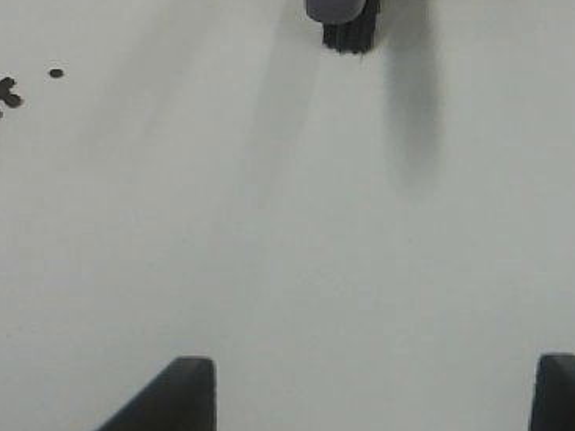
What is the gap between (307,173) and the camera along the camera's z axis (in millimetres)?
453

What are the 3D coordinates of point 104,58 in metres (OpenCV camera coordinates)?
(-0.119, -0.103, 0.534)

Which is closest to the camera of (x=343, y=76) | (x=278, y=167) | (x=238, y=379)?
(x=238, y=379)

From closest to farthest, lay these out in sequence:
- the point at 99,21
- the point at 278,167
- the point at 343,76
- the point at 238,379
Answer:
the point at 238,379 → the point at 278,167 → the point at 343,76 → the point at 99,21

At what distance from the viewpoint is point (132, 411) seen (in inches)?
3.92

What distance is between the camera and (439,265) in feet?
1.328

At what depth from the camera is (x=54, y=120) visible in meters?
0.500

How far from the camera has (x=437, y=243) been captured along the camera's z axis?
41.3cm

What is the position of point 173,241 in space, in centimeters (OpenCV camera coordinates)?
(-6.1, 1.4, 43.2)

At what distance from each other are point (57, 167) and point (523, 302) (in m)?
0.276

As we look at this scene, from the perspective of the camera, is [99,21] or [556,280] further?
[99,21]

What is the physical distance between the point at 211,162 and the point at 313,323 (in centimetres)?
12.6

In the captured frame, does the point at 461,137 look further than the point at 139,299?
Yes

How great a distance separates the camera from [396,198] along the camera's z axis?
17.14 inches

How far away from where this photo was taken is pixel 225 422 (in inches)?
14.36

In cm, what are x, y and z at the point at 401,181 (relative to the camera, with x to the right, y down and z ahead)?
(6.5, -1.9, 44.3)

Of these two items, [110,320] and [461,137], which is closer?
[110,320]

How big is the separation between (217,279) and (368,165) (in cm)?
11.0

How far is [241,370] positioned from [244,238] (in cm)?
7.8

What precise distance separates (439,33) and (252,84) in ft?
0.432

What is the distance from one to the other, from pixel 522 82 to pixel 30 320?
316 mm

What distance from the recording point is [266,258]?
0.418 m

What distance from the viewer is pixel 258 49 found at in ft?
1.731
